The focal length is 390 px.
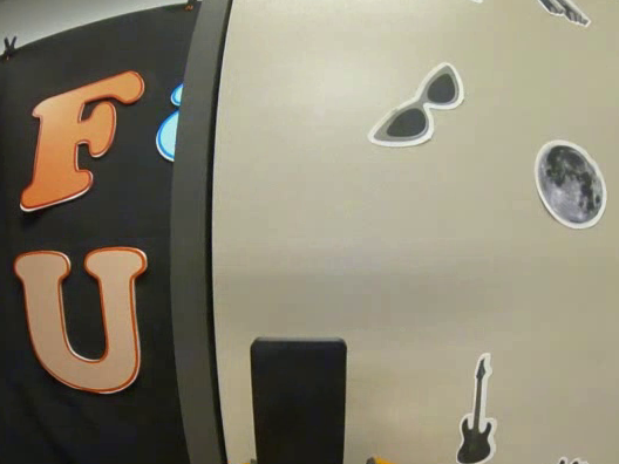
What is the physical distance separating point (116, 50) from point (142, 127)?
10.59 inches

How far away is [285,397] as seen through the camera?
0.373 feet

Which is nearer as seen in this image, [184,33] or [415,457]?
[415,457]

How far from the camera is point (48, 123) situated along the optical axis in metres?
0.643

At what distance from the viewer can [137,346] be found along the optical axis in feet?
1.998

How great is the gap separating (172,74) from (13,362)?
31.30 inches

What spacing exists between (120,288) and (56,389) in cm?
31.9

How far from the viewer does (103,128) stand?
2.161ft

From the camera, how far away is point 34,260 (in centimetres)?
61.3

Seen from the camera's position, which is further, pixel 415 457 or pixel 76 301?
pixel 76 301

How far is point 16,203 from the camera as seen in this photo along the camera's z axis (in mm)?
624

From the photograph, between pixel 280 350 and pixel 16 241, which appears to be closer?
pixel 280 350

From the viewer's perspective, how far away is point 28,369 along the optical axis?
60.0cm

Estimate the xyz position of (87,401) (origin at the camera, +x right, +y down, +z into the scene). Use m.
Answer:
(-0.469, 0.376, 0.598)

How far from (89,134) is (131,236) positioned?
10.84 inches

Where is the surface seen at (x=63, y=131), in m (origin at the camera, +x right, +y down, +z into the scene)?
(-0.514, -0.269, 0.648)

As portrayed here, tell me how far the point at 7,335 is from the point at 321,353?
851mm

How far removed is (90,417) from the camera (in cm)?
59.4

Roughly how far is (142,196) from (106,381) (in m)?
0.416

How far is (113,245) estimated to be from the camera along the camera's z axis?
24.82 inches

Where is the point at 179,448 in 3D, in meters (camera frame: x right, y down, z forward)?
(-0.266, 0.480, 0.595)
